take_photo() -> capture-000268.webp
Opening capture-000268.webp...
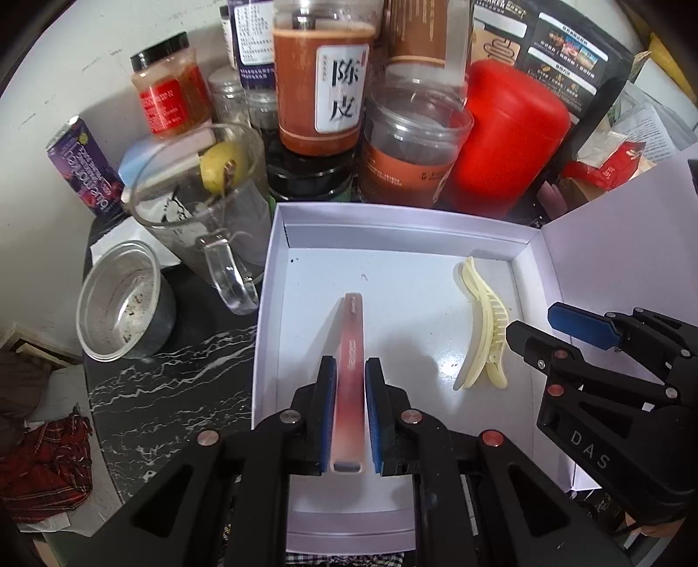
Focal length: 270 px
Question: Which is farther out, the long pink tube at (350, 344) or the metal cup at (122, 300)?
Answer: metal cup

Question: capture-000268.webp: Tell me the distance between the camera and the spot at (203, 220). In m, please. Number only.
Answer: 0.112

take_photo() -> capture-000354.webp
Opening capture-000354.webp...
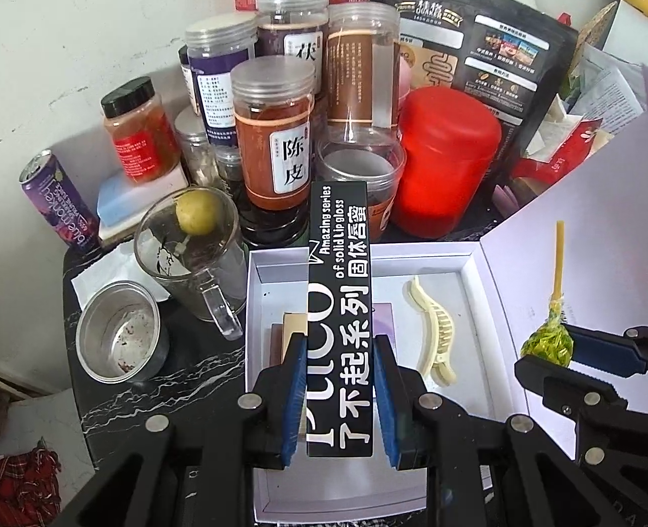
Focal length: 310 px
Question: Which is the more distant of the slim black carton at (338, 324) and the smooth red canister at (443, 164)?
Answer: smooth red canister

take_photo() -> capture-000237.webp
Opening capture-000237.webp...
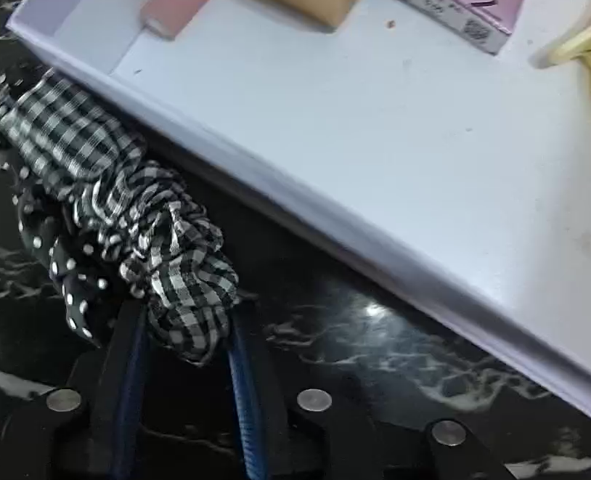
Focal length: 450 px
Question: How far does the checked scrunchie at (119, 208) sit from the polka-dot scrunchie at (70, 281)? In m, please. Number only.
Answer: 0.025

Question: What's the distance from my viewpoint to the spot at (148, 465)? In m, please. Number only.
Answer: 0.129

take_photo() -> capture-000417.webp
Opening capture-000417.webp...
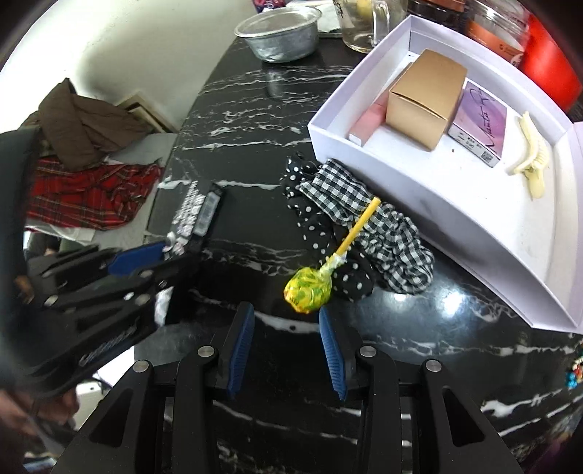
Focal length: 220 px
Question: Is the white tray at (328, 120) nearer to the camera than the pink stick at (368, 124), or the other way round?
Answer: white tray

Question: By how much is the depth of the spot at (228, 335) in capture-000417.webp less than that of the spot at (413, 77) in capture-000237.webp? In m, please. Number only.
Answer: 0.058

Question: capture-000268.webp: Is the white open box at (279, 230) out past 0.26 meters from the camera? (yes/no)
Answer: no

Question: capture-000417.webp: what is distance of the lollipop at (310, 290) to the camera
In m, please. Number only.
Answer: 0.120

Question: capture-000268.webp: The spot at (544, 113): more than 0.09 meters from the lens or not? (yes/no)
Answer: yes

